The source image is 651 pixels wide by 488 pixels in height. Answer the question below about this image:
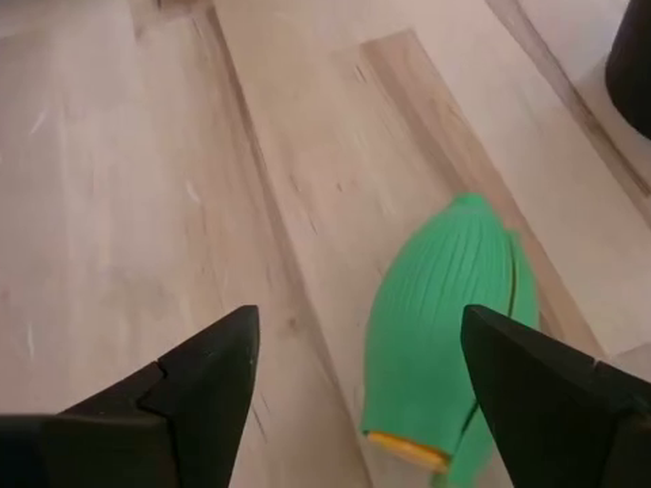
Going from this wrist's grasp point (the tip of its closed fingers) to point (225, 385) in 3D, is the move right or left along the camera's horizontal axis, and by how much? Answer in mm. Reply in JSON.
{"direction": "left", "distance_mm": 29}

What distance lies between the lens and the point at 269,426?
15.4 cm

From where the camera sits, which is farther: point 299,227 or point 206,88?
point 206,88

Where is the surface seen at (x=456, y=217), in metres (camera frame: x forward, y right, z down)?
(0.149, 0.044, -0.009)

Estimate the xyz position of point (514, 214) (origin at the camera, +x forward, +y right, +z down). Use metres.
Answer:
(0.178, 0.077, -0.012)

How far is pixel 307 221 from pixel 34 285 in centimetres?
11.8

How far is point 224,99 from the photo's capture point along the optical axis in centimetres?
21.7

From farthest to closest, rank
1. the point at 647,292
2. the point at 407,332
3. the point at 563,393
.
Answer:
the point at 647,292 → the point at 407,332 → the point at 563,393

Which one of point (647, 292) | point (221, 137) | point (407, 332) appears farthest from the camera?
point (221, 137)

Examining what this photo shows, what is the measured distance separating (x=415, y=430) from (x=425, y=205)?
95 mm

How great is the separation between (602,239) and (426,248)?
0.263 ft

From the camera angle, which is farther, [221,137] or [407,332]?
[221,137]

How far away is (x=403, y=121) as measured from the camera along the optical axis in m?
0.202

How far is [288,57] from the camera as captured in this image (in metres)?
0.225

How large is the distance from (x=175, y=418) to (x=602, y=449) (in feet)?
0.195

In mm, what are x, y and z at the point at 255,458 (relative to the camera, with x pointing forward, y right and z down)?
(150, -24, 74)

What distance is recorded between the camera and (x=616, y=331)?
0.156 metres

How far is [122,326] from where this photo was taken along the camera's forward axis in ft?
0.571

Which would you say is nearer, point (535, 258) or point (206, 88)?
point (535, 258)

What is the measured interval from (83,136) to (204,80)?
0.214 ft

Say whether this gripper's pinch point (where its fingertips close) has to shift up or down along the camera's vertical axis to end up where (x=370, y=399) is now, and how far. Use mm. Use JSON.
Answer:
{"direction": "down", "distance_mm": 25}

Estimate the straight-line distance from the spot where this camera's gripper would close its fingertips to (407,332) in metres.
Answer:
0.024

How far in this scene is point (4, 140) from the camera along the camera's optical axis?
0.220 metres

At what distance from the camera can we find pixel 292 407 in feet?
0.512

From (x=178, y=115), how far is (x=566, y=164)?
0.587ft

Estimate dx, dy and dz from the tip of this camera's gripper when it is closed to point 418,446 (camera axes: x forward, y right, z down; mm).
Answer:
(8, 14, 35)

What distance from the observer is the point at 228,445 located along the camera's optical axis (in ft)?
0.265
